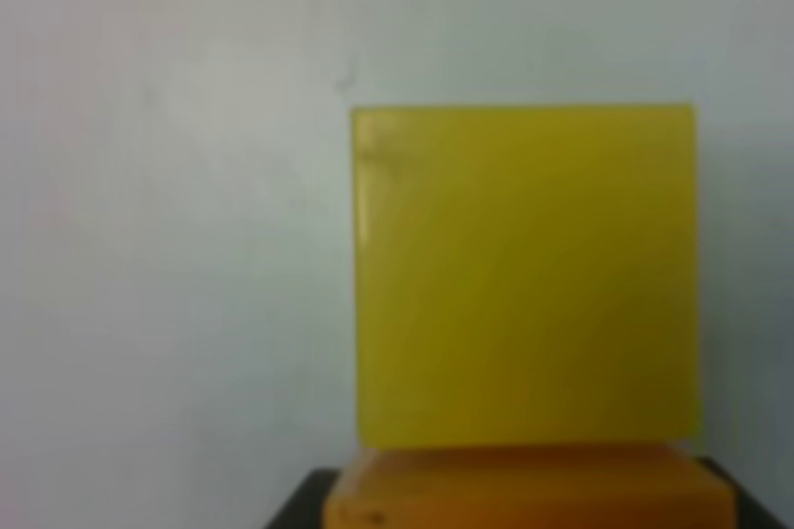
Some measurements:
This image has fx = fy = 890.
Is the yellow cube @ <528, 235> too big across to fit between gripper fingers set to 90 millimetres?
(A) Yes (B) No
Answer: (B) No
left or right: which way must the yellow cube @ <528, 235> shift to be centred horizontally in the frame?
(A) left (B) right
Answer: (A) left
